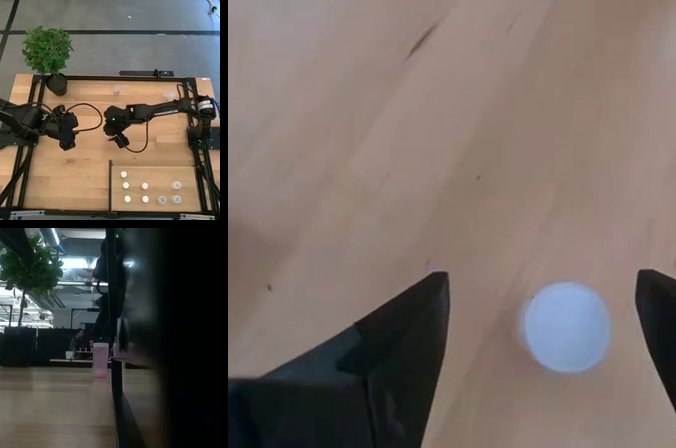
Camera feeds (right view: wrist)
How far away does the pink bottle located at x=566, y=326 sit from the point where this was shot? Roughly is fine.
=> 5 in
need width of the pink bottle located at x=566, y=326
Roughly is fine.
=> 1 in
